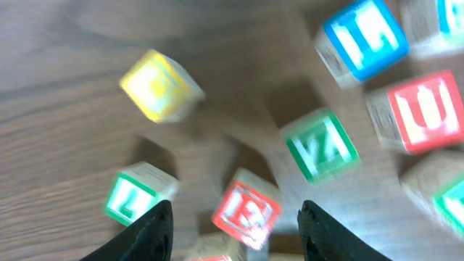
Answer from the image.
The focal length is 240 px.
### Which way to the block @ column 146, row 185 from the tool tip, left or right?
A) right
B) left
B) left

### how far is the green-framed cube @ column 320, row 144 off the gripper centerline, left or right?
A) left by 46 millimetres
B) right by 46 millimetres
B) right by 46 millimetres

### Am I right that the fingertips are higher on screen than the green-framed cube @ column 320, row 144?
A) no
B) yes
A) no

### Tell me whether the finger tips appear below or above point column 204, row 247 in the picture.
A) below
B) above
B) above

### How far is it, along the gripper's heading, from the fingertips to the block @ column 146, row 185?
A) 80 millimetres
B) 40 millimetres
B) 40 millimetres

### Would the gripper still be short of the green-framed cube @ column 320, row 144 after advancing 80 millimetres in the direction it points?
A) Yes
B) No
B) No

